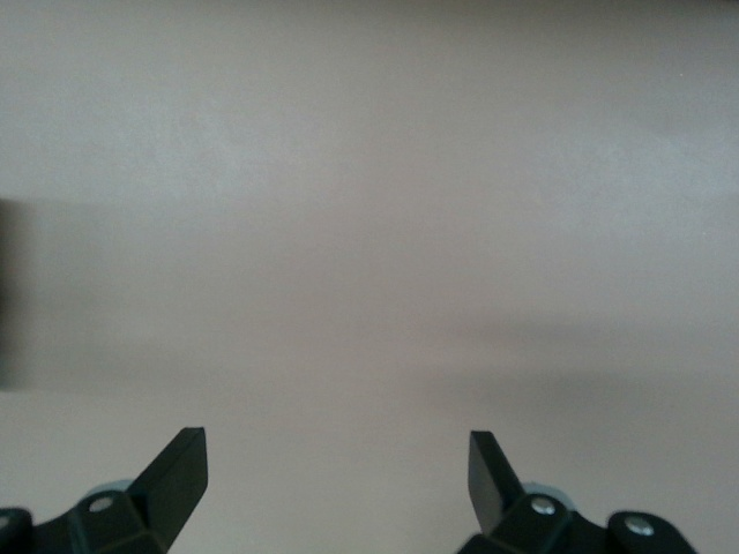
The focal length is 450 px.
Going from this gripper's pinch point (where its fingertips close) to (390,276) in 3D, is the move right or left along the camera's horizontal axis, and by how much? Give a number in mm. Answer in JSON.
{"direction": "right", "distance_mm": 34}

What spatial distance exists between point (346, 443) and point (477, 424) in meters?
0.174

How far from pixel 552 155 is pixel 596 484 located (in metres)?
0.435

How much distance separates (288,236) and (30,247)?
331 mm

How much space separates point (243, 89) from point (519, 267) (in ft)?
1.314

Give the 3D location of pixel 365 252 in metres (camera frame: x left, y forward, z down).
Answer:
(0.009, 0.557, -0.033)

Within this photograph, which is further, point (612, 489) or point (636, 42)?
point (612, 489)

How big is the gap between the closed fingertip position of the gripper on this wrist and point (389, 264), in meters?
0.404

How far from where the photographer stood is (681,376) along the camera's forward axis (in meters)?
0.571

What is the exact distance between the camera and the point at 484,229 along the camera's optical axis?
0.551 meters

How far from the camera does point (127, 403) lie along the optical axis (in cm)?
58.8

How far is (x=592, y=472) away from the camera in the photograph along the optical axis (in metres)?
0.589

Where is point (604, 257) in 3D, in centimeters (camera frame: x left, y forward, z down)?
(-28.9, 55.3, -2.6)

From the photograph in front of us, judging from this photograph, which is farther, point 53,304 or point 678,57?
point 53,304

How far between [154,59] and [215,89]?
8.1cm

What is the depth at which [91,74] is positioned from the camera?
1.756ft

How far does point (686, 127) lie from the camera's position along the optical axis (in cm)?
53.1

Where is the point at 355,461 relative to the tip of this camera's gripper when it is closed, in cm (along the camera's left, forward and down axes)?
(1.2, 42.9, 18.3)

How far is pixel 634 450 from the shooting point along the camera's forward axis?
585 millimetres

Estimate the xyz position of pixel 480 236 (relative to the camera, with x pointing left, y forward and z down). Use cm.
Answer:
(-13.4, 55.2, -5.3)

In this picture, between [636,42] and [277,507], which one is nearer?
[636,42]

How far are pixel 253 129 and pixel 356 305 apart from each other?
0.816 ft

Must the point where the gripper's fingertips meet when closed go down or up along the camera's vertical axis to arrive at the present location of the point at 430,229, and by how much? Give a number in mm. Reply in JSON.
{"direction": "up", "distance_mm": 121}

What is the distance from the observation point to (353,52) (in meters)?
0.527

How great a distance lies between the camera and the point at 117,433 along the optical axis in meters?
0.594
